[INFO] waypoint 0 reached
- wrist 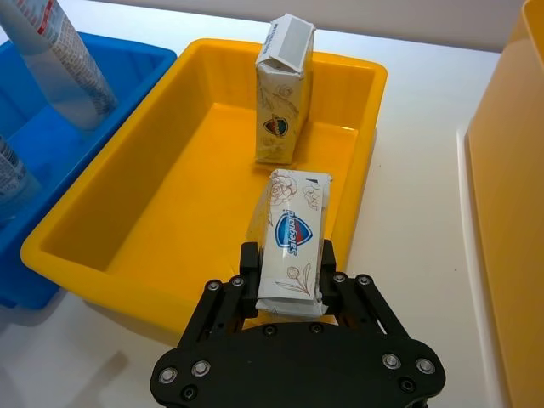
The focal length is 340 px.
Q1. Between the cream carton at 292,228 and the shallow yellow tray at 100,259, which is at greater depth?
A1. It's the shallow yellow tray.

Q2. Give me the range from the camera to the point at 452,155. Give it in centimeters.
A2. I'd say 31.4 centimetres.

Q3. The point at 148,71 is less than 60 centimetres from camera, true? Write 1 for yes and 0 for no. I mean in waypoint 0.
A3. 1

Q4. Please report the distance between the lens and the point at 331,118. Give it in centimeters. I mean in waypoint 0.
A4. 33.0 centimetres from the camera.

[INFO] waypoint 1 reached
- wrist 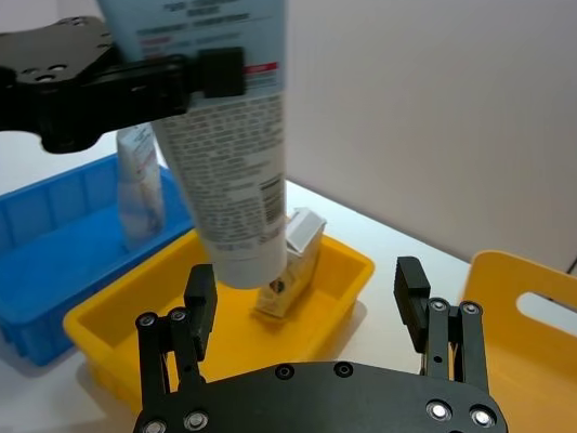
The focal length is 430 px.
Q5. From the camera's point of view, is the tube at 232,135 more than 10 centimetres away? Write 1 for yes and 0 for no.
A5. 1

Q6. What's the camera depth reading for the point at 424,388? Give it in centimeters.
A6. Around 11.0 centimetres.

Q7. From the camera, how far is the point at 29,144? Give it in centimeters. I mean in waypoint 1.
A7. Roughly 64.9 centimetres.

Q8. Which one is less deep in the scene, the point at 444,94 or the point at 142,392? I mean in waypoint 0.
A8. The point at 142,392, by the look of it.

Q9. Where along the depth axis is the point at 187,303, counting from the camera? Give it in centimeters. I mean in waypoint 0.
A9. It's about 18.7 centimetres away.

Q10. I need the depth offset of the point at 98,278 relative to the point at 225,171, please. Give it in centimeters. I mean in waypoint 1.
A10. by 19.4 centimetres

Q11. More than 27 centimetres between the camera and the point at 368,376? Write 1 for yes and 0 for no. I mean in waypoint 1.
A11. 0

